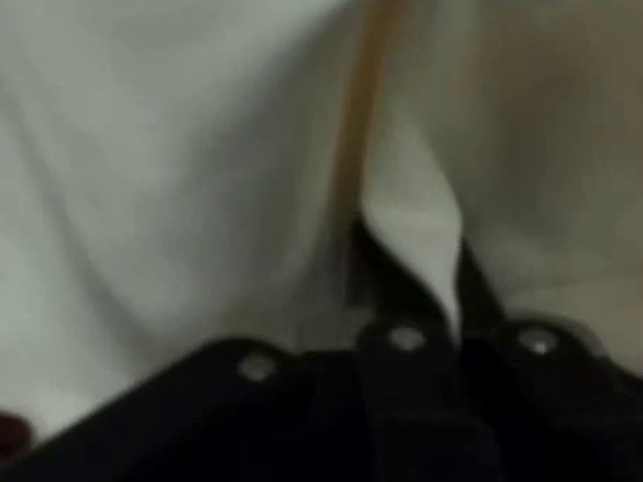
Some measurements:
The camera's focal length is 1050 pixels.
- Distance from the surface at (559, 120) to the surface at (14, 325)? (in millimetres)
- 99mm
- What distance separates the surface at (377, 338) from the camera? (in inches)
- 5.1in
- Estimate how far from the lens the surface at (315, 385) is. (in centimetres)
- 12.5cm
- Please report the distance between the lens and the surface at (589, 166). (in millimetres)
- 172mm
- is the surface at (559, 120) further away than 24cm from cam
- no
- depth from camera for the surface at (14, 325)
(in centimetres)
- 18.2cm
